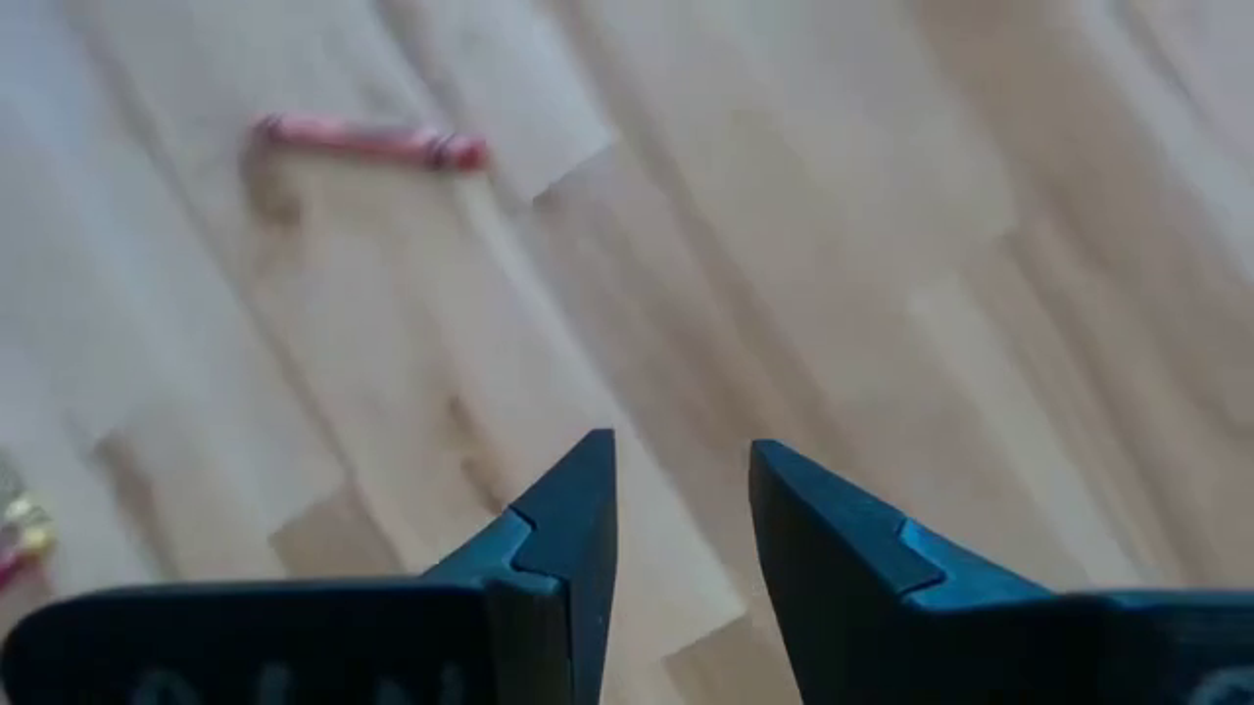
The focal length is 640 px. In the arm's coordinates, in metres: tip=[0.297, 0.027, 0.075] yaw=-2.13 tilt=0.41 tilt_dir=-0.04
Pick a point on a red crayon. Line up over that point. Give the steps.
Red crayon: pixel (367, 143)
Where the gripper would land: (732, 414)
Offset right in the picture ~ -0.119 m
Offset up in the picture ~ 0.087 m
Picture right, in the arm's axes = (cos(yaw), sin(yaw)) = (cos(-2.13), sin(-2.13)) = (-0.531, -0.848)
Picture up, in the arm's axes = (-sin(yaw), cos(yaw)) = (0.848, -0.531)
Move = offset right * picture right + offset up * picture up = -0.119 * (-0.531, -0.848) + 0.087 * (0.848, -0.531) = (0.137, 0.055) m
New position = tip + move = (0.297, 0.027) + (0.137, 0.055) = (0.434, 0.082) m
Length of the move = sqrt(0.137**2 + 0.055**2) = 0.148 m
Lined up to begin with (within 0.02 m)? 0.148 >= 0.02, so no
